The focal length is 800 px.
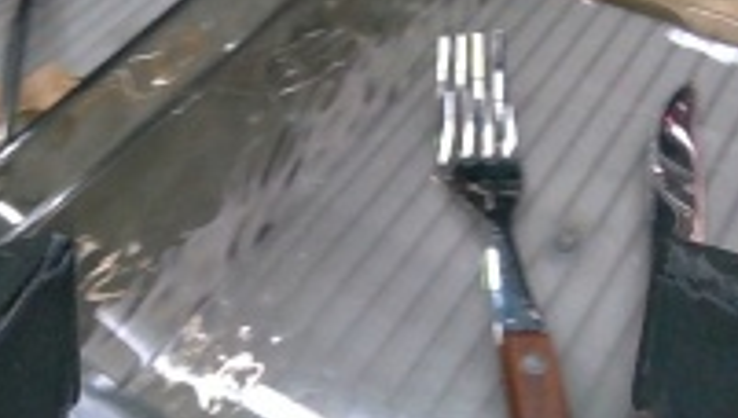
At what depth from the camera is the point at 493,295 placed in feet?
0.743

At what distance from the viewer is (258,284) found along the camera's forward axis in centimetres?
23.0

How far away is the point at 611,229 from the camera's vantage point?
9.58 inches

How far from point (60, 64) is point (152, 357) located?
136 mm

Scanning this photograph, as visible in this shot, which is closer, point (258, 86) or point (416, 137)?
point (258, 86)

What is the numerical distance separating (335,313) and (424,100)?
0.089 meters

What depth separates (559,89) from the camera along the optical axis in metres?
0.282

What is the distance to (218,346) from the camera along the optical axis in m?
0.217

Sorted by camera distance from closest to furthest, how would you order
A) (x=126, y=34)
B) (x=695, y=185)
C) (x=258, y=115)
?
(x=258, y=115)
(x=695, y=185)
(x=126, y=34)

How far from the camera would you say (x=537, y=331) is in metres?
0.211

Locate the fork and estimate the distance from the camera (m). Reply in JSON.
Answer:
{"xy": [501, 276], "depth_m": 0.228}

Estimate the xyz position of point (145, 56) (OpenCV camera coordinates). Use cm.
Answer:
(-5.4, -3.7, 18.8)

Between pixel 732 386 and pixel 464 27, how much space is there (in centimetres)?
23.5

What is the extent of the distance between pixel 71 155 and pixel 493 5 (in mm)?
188

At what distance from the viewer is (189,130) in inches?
7.11

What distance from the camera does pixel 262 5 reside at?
22.1 centimetres

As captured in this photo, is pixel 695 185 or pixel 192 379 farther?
pixel 695 185

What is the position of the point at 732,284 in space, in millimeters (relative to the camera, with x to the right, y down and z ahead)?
(37, 8, 86)
